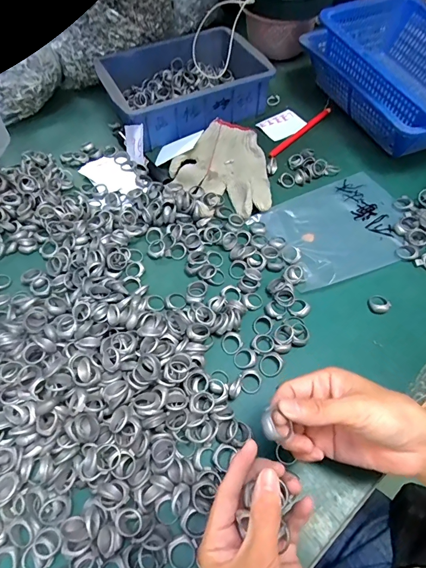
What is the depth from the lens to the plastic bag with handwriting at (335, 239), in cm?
48.0
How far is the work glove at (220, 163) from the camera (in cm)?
53.1
